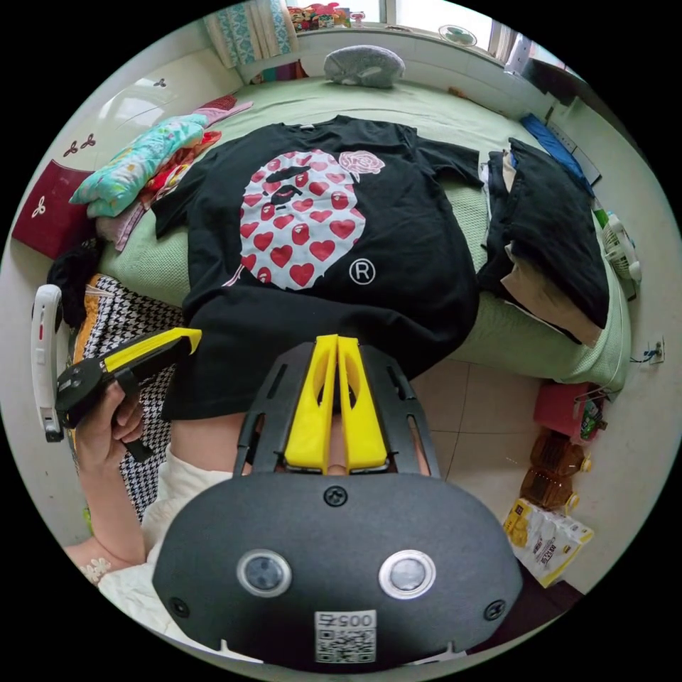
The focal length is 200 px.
Compare the depth of the spot at pixel (488, 484) and the spot at pixel (381, 204); which is closer to the camera? the spot at pixel (381, 204)
How far does the camera sit from the spot at pixel (406, 444)? 0.06 m
Is the spot at pixel (473, 191) less than 0.6 m away from where the picture was taken? yes
